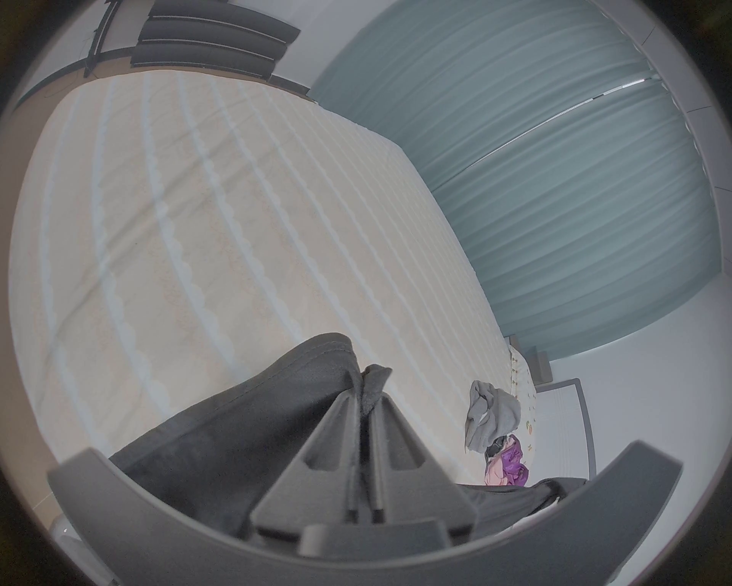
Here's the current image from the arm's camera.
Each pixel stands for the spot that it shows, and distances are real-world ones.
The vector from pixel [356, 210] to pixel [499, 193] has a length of 124.4 cm.
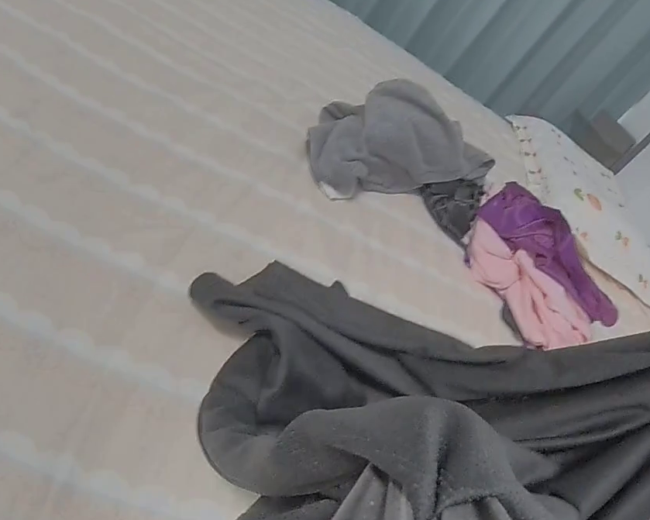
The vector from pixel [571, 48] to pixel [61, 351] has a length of 178.0 cm.
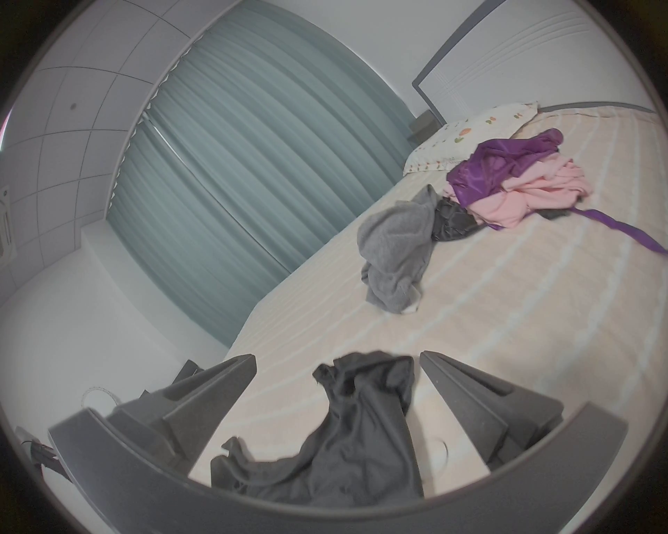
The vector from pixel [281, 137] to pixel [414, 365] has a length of 159.8 cm.
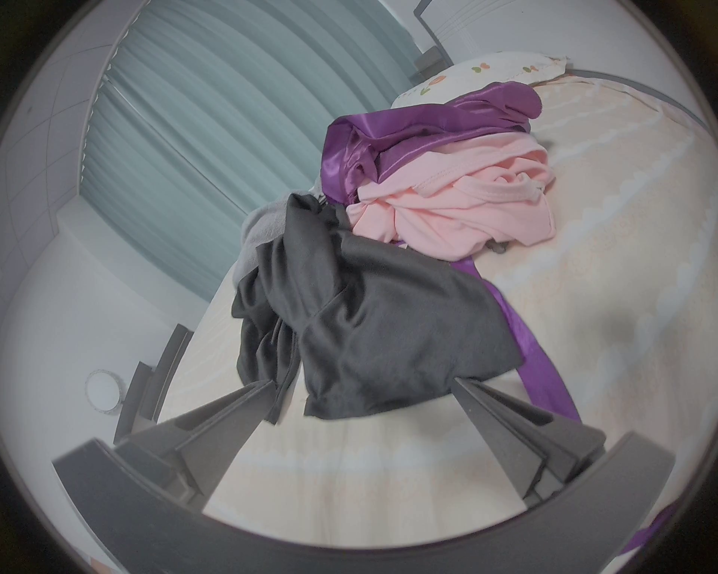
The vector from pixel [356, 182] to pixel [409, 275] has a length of 11.1 cm.
